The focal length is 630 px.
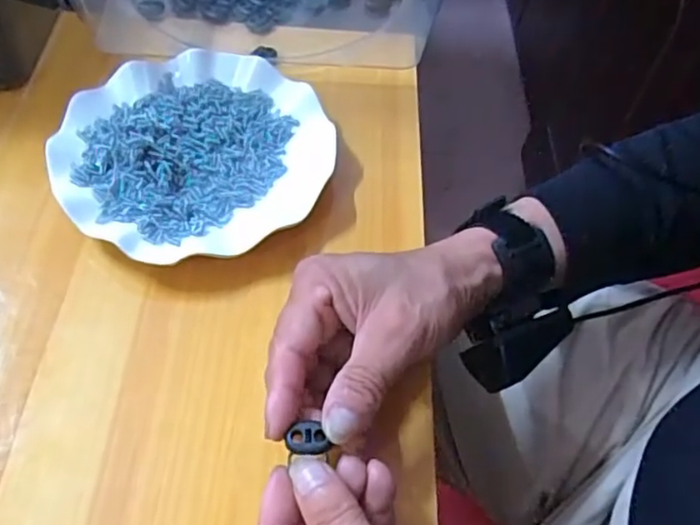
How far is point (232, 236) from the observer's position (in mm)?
390

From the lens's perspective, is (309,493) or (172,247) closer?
(309,493)

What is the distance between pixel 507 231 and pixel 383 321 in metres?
0.095

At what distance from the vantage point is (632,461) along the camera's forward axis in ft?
1.344

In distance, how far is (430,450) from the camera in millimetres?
341

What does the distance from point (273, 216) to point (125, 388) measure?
0.136 m

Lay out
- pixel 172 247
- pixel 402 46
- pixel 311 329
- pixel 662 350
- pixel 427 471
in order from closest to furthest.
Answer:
pixel 311 329 < pixel 427 471 < pixel 172 247 < pixel 662 350 < pixel 402 46

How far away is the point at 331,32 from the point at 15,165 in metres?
0.272

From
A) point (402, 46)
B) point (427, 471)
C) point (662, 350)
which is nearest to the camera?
point (427, 471)

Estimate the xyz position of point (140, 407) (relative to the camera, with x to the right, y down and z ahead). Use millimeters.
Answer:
(-114, 78, 340)

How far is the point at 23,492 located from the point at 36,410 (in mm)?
43

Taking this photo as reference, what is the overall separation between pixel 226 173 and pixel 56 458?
203 millimetres

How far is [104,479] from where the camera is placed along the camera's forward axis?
1.042 ft

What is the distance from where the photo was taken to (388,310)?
0.296m

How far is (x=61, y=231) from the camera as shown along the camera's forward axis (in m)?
0.392

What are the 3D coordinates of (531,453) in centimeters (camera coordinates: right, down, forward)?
(12.3, 13.0, 43.4)

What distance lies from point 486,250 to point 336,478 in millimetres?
141

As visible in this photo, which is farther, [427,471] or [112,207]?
[112,207]

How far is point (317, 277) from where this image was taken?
0.996ft

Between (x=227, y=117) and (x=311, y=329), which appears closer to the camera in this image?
(x=311, y=329)

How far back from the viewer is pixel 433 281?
31.0 centimetres

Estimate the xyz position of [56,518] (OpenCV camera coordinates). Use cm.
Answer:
(-14.4, 12.6, 30.6)

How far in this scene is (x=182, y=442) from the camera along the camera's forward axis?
32.9cm
